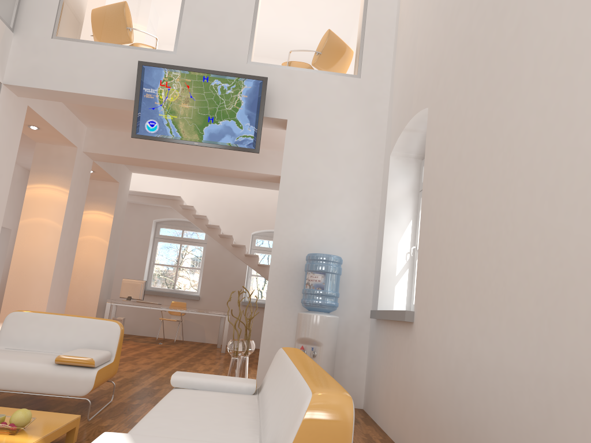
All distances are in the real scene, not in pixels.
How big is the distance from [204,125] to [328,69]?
1.56 m

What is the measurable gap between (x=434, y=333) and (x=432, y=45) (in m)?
2.35

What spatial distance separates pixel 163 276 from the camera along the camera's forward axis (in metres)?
13.7

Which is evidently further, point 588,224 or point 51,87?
point 51,87

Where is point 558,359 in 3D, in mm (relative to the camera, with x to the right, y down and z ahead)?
(968, 508, 1880)

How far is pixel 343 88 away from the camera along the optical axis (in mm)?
5813

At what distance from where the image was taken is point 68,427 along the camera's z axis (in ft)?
9.38

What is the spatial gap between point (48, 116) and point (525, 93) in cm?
622

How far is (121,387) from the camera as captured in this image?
492 cm

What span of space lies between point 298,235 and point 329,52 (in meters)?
2.16

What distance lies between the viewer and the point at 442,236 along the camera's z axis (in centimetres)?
337

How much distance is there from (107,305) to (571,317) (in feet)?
28.4

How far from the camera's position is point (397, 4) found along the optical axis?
237 inches

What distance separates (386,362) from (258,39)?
3.82 m

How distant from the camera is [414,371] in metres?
3.63

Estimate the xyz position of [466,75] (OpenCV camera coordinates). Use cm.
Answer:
(109, -94, 327)

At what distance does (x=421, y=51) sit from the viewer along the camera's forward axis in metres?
4.55

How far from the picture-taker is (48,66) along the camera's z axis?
568 centimetres

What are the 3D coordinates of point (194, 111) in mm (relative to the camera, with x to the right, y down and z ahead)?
(-1092, -1192, 5518)

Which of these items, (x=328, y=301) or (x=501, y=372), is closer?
(x=501, y=372)

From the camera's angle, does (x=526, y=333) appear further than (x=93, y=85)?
No

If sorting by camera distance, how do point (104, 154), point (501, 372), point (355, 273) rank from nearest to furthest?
point (501, 372) → point (355, 273) → point (104, 154)

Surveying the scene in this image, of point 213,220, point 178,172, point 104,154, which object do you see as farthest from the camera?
point 213,220
